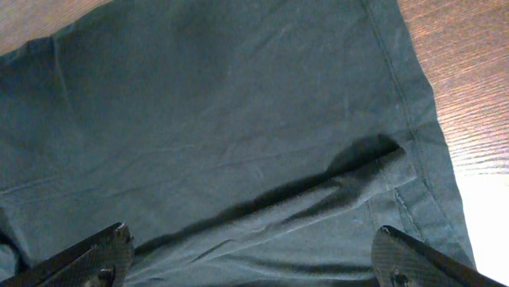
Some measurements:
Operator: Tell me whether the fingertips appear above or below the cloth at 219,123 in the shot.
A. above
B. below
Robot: B
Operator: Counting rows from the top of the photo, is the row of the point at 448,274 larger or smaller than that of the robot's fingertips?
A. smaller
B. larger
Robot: B
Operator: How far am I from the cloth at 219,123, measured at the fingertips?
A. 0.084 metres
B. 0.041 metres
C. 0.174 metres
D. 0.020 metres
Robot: C
